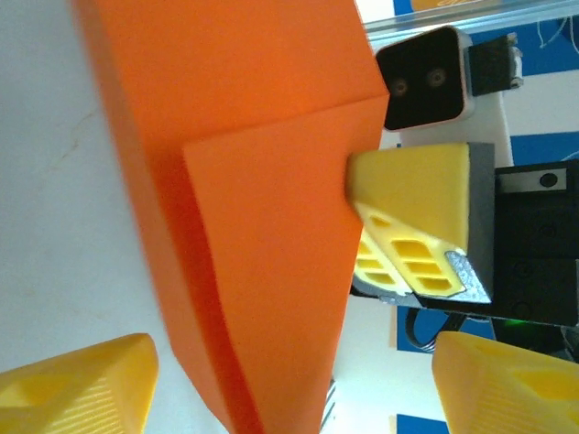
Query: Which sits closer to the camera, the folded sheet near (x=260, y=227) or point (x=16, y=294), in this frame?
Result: the folded sheet near (x=260, y=227)
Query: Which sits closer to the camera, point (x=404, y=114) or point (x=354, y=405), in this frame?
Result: point (x=404, y=114)
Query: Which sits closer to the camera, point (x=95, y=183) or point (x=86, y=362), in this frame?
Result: point (x=86, y=362)
